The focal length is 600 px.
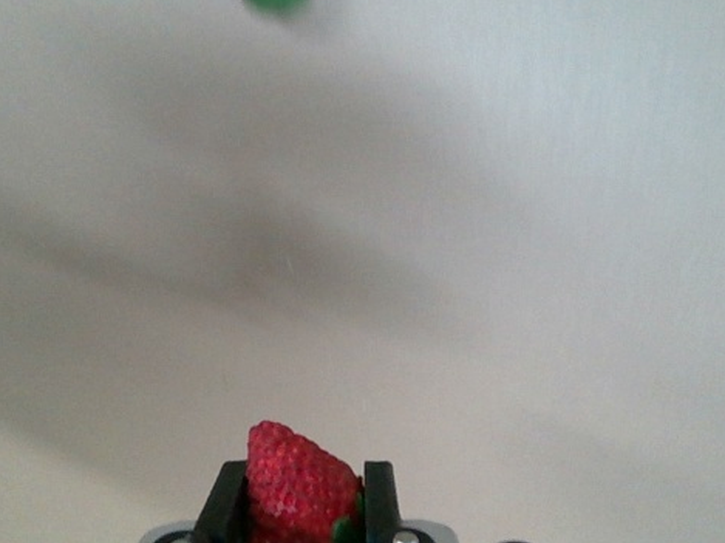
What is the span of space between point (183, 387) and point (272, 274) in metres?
0.083

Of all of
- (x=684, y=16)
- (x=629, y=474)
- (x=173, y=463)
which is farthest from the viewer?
(x=173, y=463)

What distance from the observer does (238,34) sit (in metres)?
0.249

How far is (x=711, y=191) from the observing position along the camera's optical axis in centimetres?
25.5

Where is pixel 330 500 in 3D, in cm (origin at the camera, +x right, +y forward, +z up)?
(-0.8, 13.7, -5.3)

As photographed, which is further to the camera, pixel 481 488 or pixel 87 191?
pixel 481 488

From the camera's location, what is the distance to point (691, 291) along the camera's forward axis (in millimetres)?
269

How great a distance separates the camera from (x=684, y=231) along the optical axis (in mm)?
260

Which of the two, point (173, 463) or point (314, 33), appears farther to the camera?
point (173, 463)

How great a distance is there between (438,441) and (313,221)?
13.2 centimetres

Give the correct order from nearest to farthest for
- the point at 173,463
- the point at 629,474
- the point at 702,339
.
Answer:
the point at 702,339 < the point at 629,474 < the point at 173,463

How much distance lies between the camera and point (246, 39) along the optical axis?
0.820 feet

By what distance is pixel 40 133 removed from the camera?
0.892 ft

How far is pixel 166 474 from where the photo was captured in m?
0.332

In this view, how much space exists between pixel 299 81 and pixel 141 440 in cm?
21.1

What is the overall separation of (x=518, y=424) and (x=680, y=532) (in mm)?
106

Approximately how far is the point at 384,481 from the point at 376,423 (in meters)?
0.166

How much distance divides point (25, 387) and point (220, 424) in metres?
0.110

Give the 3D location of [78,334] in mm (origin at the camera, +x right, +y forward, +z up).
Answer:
(-148, 306, -33)

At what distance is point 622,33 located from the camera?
23.8 cm

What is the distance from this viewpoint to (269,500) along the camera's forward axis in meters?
0.137

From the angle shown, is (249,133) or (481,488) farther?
(481,488)

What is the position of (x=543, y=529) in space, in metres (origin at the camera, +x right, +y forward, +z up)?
(0.097, 0.321, -0.138)
